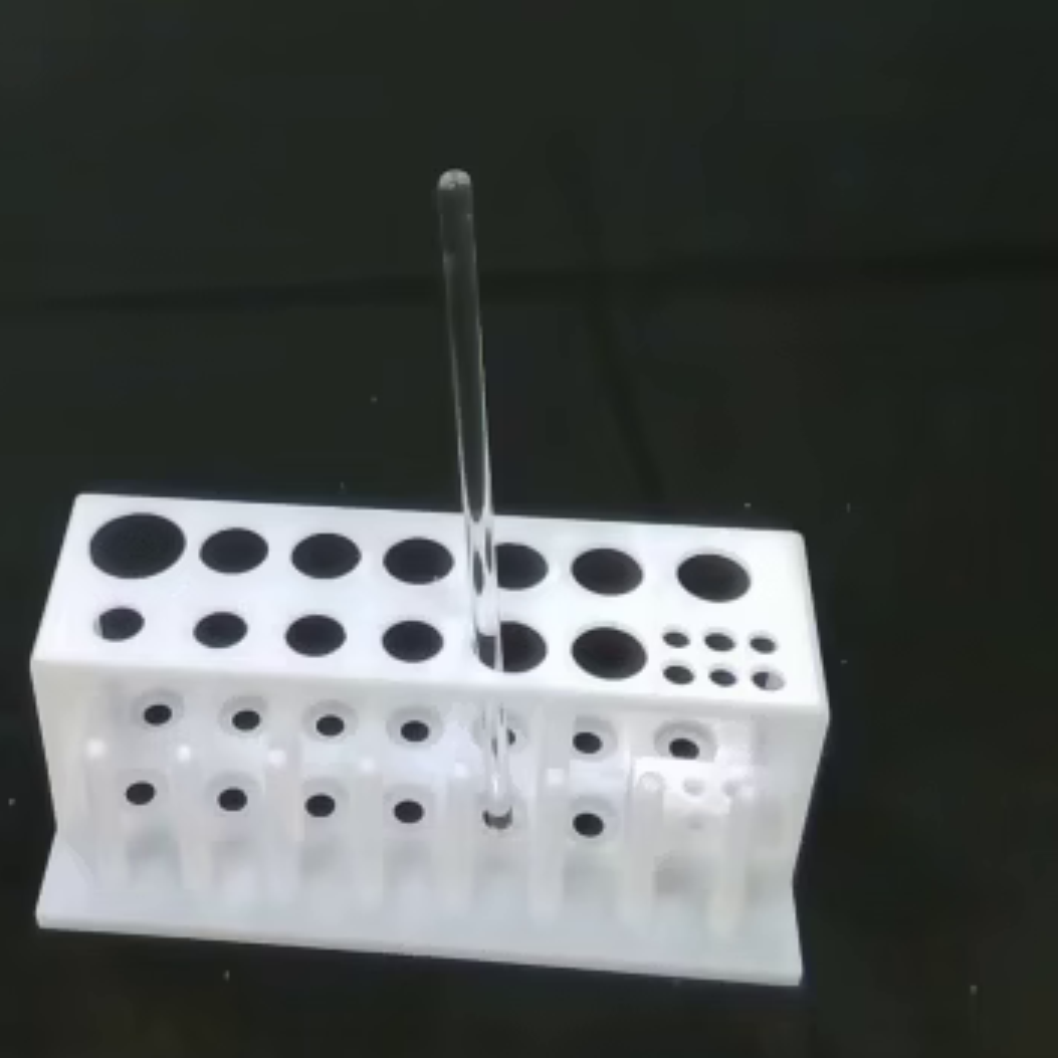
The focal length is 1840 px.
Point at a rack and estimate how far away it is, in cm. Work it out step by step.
Location: (426, 758)
Edges: (31, 653), (827, 715)
Apparent size = √((827 − 31)² + (715 − 653)²) = 798 px
Actual size ≈ 22.6 cm
Depth = focal length × actual size / apparent size = 1840 × 22.6 / 798 = 52.1 cm
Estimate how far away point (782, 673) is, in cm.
52.3
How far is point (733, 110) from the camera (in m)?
0.904
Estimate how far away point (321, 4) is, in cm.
99.4
